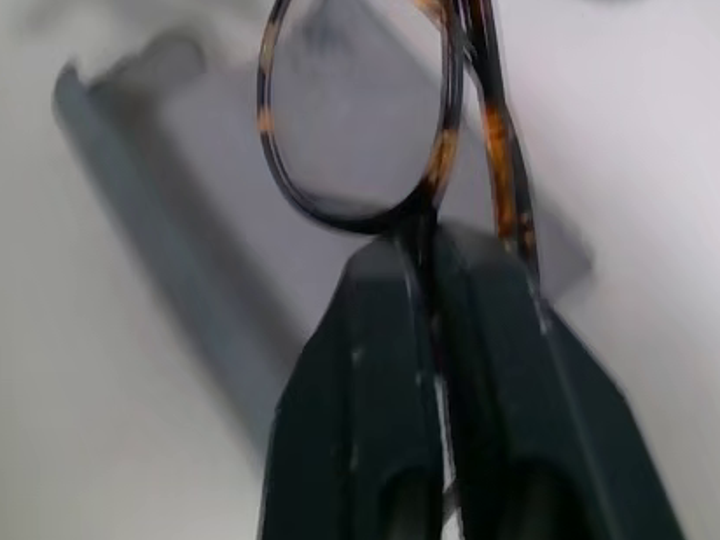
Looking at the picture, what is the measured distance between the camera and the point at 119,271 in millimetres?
226

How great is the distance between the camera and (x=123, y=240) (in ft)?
0.757

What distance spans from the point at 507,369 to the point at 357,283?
21 millimetres

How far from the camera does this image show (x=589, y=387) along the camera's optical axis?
66 mm

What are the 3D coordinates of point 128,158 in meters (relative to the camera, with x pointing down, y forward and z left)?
(-0.038, 0.234, 0.080)

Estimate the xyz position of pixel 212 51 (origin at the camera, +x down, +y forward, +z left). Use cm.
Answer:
(-8.8, 27.1, 5.9)

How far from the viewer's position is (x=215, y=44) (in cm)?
27.2

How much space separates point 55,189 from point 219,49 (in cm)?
8.5

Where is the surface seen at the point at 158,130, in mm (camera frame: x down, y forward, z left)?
(-52, 250, 74)

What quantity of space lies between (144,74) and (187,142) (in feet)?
0.124

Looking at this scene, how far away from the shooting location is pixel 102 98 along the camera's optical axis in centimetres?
25.4

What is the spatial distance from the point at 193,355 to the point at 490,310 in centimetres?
16.2

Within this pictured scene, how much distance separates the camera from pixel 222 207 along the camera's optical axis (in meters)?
0.238

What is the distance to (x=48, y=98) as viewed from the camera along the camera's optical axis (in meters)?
0.252

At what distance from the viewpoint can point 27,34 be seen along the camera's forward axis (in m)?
0.264

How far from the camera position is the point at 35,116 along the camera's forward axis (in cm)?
24.8
